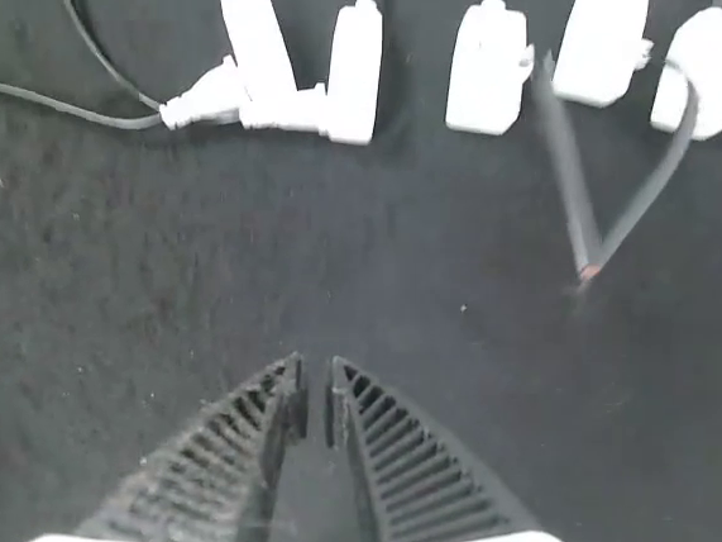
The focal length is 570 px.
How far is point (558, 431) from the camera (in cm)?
26.3
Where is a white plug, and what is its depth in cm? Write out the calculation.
Pixel: (492, 63)
Edges: (452, 60), (530, 73)
Size in the image = sqrt((530 - 452)^2 + (73 - 60)^2) = 79 px
True size: about 3.5 cm
Distance = focal length * true size / size in the image = 570 * 3.5 / 79 = 25.3 cm
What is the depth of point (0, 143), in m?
0.257
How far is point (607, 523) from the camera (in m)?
0.262
